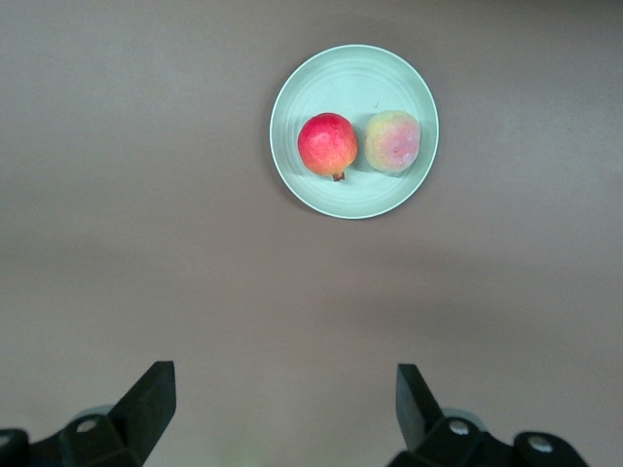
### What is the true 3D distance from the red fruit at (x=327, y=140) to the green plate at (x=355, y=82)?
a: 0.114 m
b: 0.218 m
a

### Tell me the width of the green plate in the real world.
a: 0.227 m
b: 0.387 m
a

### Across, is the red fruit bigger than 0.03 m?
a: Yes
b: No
a

